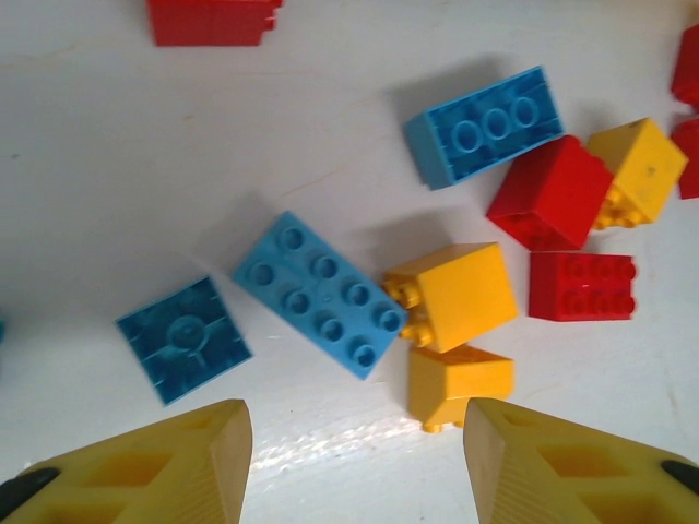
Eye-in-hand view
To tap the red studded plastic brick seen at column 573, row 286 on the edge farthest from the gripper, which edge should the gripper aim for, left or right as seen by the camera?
right

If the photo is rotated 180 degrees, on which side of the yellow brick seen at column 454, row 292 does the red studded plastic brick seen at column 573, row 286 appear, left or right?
left

